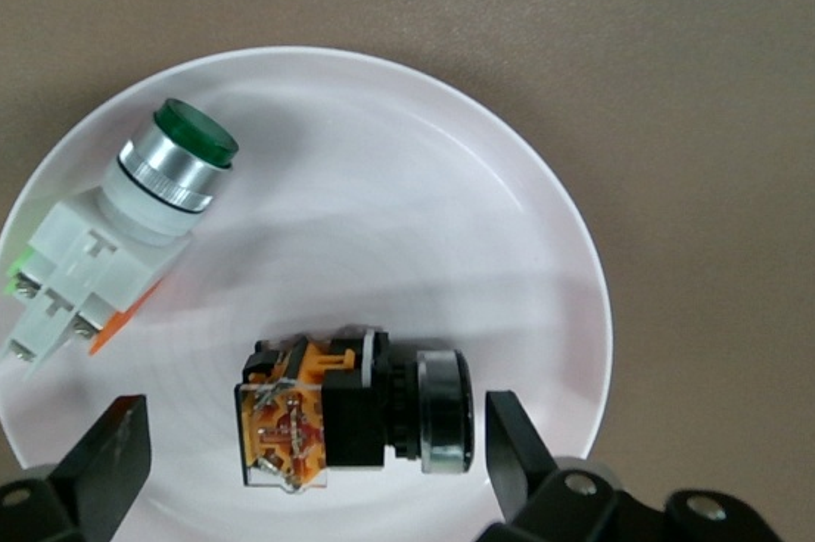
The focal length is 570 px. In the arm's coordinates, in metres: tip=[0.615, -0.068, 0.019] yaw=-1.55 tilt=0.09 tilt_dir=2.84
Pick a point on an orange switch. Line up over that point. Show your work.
Orange switch: pixel (351, 408)
Going straight down, the gripper lands at: (316, 402)
Offset right in the picture ≈ 0.010 m
Offset up in the picture ≈ 0.001 m
Picture right, in the arm's axes = (cos(yaw), sin(yaw)) = (cos(-1.55), sin(-1.55)) = (0.021, -1.000)
Picture up, in the arm's axes = (-sin(yaw), cos(yaw)) = (1.000, 0.021)
Move = offset right · picture right + offset up · picture up = 0.010 · (0.021, -1.000) + 0.001 · (1.000, 0.021) = (0.001, -0.010) m
Target = tip + move = (0.615, -0.068) + (0.001, -0.010) = (0.616, -0.078) m
Distance to move = √(0.001² + (-0.010)²) = 0.010 m
Lined up already (within 0.02 m)? 0.010 < 0.02, so yes
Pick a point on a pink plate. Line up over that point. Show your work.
Pink plate: pixel (498, 209)
Going straight down, the gripper lands at: (316, 402)
Offset right in the picture ≈ 0.055 m
Offset up in the picture ≈ 0.052 m
Picture right, in the arm's axes = (cos(yaw), sin(yaw)) = (cos(-1.55), sin(-1.55)) = (0.021, -1.000)
Picture up, in the arm's axes = (-sin(yaw), cos(yaw)) = (1.000, 0.021)
Move = offset right · picture right + offset up · picture up = 0.055 · (0.021, -1.000) + 0.052 · (1.000, 0.021) = (0.053, -0.054) m
Target = tip + move = (0.615, -0.068) + (0.053, -0.054) = (0.668, -0.122) m
Distance to move = √(0.053² + (-0.054)²) = 0.076 m
Lined up already (within 0.02 m)? 0.076 ≥ 0.02, so no
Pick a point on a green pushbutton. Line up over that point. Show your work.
Green pushbutton: pixel (117, 254)
Going straight down, the gripper lands at: (316, 402)
Offset right in the picture ≈ -0.048 m
Offset up in the picture ≈ 0.049 m
Picture right, in the arm's axes = (cos(yaw), sin(yaw)) = (cos(-1.55), sin(-1.55)) = (0.021, -1.000)
Picture up, in the arm's axes = (-sin(yaw), cos(yaw)) = (1.000, 0.021)
Move = offset right · picture right + offset up · picture up = -0.048 · (0.021, -1.000) + 0.049 · (1.000, 0.021) = (0.048, 0.049) m
Target = tip + move = (0.615, -0.068) + (0.048, 0.049) = (0.663, -0.019) m
Distance to move = √(0.048² + 0.049²) = 0.069 m
Lined up already (within 0.02 m)? 0.069 ≥ 0.02, so no
